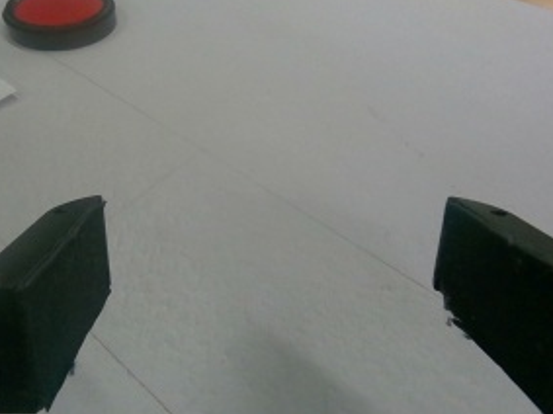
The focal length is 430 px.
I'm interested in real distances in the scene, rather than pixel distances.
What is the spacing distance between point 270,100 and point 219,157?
0.05 m

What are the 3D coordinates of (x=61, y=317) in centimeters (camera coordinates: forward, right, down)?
(7.0, -3.7, 1.9)

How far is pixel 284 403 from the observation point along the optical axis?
13.2cm

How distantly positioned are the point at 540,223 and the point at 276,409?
14.1 centimetres

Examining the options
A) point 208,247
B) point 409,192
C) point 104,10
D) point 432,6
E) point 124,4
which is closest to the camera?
point 208,247

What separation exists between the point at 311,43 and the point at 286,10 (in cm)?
4.8

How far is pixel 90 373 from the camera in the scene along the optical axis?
130 mm

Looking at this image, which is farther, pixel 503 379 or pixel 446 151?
pixel 446 151

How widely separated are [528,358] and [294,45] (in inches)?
9.36

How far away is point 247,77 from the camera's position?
0.804ft

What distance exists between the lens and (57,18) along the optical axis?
0.24 metres

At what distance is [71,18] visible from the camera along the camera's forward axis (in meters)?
0.25

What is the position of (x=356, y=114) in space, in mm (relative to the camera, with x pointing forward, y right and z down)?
(232, 42, -50)

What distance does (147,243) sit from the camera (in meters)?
0.16

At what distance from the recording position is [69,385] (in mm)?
126

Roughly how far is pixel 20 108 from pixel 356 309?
18.9cm

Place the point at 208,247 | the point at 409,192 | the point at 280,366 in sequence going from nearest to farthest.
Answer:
the point at 280,366 < the point at 208,247 < the point at 409,192

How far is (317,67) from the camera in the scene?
0.852 feet

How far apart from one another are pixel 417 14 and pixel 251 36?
131 millimetres

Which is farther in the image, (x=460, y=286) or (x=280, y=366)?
(x=280, y=366)

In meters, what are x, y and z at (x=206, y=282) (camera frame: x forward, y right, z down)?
(0.156, -0.026, 0.028)

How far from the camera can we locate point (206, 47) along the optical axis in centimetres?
26.2

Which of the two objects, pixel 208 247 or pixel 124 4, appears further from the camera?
pixel 124 4
